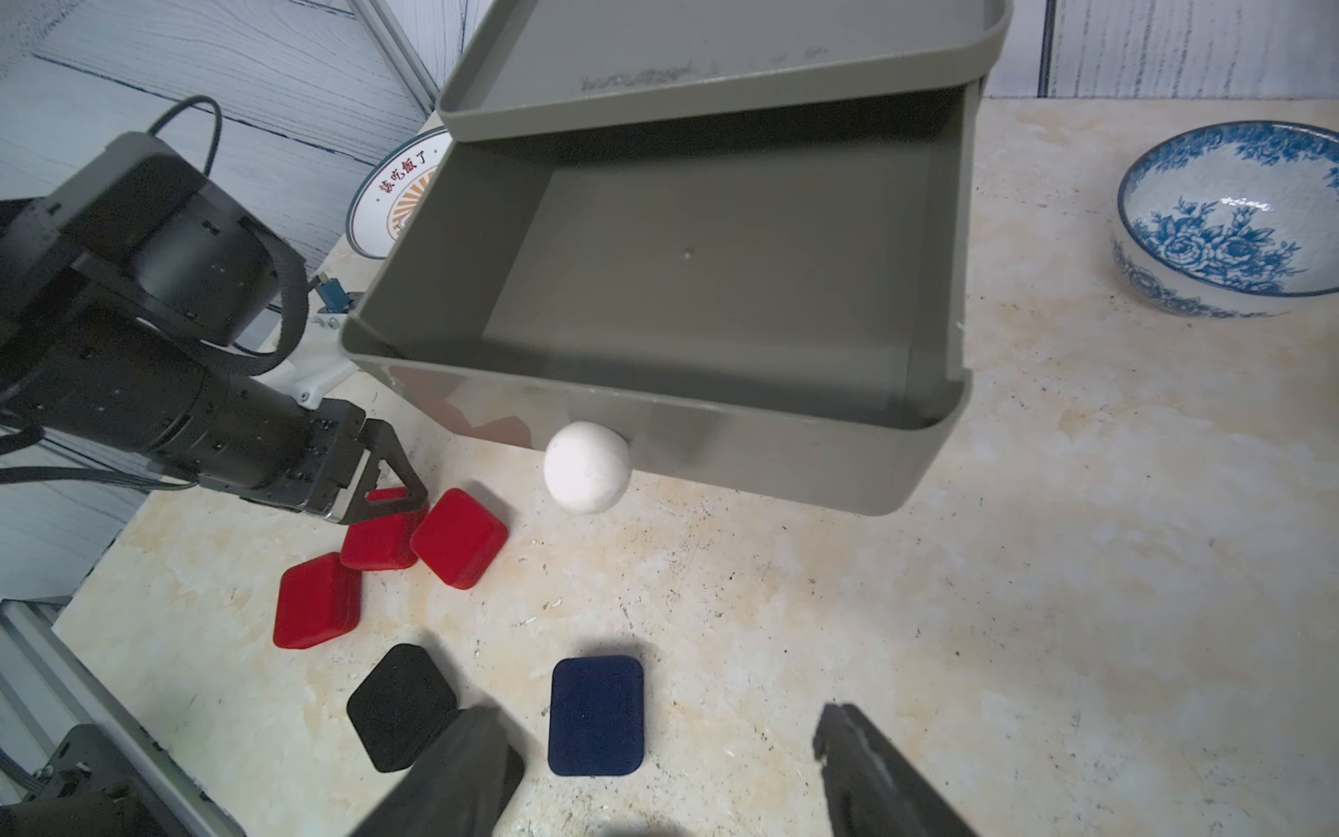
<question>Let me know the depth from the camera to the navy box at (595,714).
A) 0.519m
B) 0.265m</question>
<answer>B) 0.265m</answer>
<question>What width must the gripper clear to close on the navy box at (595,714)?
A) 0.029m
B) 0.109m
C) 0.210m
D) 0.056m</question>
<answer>D) 0.056m</answer>
